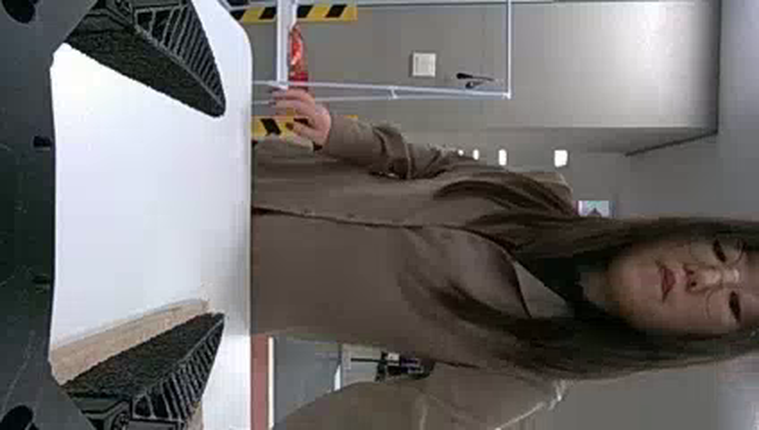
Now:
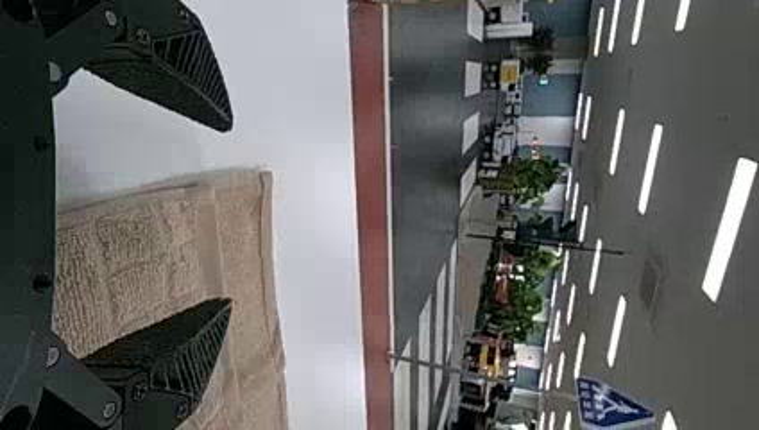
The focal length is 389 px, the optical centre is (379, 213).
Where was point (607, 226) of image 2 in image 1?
hidden
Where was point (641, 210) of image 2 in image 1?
hidden
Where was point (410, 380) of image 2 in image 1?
out of view
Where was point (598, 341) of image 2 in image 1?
out of view
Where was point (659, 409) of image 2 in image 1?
out of view
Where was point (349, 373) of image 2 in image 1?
out of view
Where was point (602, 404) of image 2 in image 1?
out of view
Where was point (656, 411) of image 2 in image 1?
out of view
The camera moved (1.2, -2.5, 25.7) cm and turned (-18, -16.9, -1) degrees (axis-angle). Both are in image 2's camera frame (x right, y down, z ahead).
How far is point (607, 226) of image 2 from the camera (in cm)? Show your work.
Same point in image 1: hidden, so can't triangulate
Depth: about 757.3 cm
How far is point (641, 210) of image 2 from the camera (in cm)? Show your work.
Same point in image 1: hidden, so can't triangulate
Depth: about 552.9 cm
